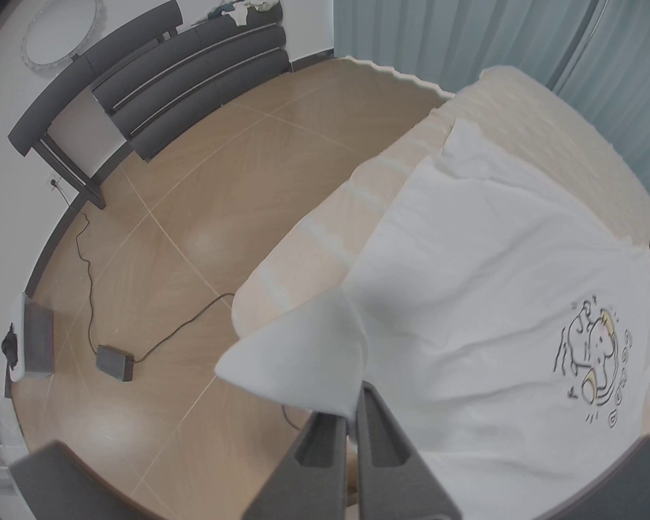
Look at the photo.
Which object, the spot at x=478, y=437 or the spot at x=280, y=191, has more distance to the camera?
The spot at x=280, y=191 is further.

Which of the two, the spot at x=329, y=214 or the spot at x=451, y=114, is further from the camera?
Farther: the spot at x=451, y=114

So how far away from us is the spot at x=511, y=422 in this picture, in m?
0.128 meters from the camera.

Please estimate how far the spot at x=511, y=422 lies from the spot at x=478, y=437. Report lengths in m.
Estimated: 0.043 meters.

Please determine whether the spot at x=498, y=212 is closer to the camera than the spot at x=391, y=381.
no

Give the 3D distance separating the spot at x=451, y=114 and the spot at x=280, y=191. Report lengths in m.
Roughly 0.642 meters in a straight line.

